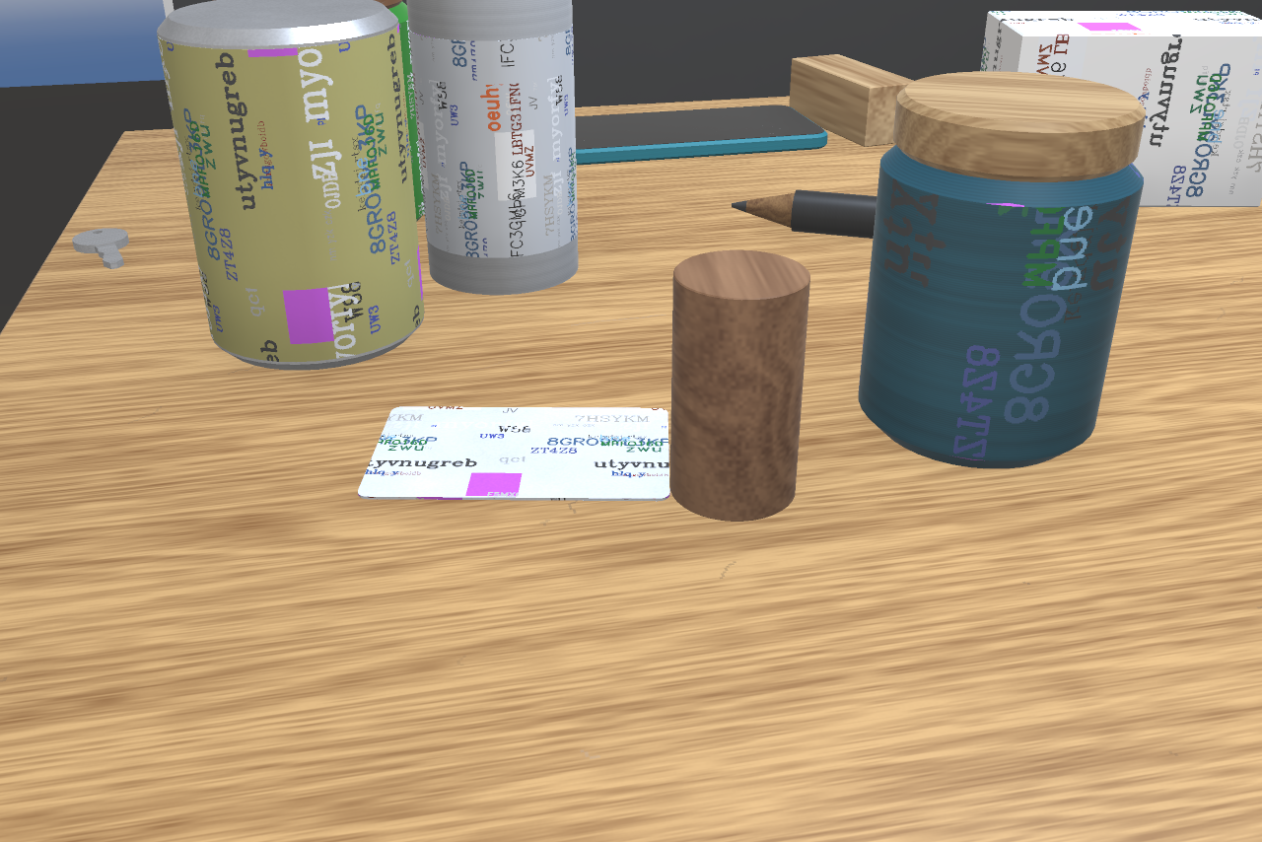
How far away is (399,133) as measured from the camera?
0.393 metres

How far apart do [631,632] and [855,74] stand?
46.7 cm

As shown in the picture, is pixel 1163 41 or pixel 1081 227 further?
pixel 1163 41

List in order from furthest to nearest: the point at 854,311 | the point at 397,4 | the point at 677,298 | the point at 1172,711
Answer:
1. the point at 397,4
2. the point at 854,311
3. the point at 677,298
4. the point at 1172,711

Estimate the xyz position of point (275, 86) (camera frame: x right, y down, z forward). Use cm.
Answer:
(-10.5, -9.9, 35.7)

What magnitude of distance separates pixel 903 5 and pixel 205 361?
2.907 ft

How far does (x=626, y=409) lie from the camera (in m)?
0.377

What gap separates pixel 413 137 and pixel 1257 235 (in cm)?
36.5

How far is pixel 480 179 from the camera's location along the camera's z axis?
44.2 centimetres

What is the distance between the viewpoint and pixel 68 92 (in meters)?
4.541

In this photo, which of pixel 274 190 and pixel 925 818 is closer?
pixel 925 818

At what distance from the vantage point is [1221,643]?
0.275 meters

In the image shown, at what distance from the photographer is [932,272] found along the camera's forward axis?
1.054ft

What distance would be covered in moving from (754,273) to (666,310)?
14.5 centimetres

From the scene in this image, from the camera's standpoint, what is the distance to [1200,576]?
298mm

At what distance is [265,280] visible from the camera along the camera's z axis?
38.5 cm

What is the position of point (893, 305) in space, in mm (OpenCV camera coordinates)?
(73, -32, 336)
